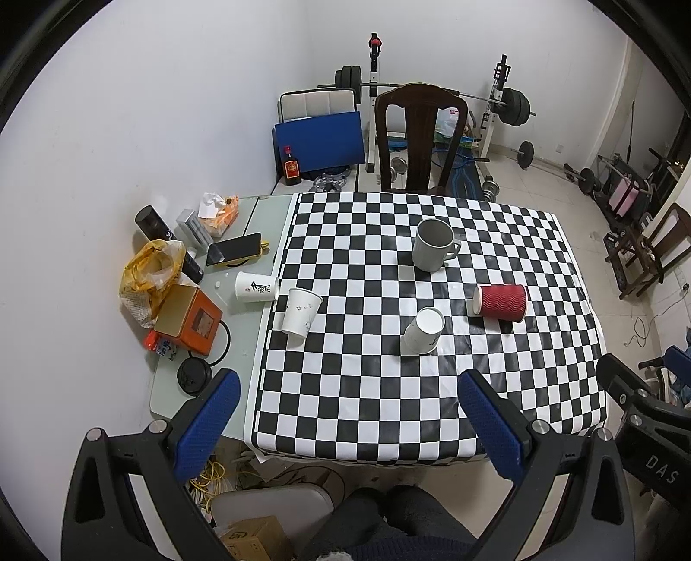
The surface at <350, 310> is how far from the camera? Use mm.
576 millimeters
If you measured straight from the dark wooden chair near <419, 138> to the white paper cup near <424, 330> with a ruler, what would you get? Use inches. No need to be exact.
38 inches
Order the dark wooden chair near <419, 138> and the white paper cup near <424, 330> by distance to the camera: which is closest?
The white paper cup
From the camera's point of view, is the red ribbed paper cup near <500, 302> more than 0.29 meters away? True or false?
True
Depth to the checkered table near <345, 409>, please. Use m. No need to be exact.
0.47 meters
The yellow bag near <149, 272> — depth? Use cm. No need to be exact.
43 centimeters
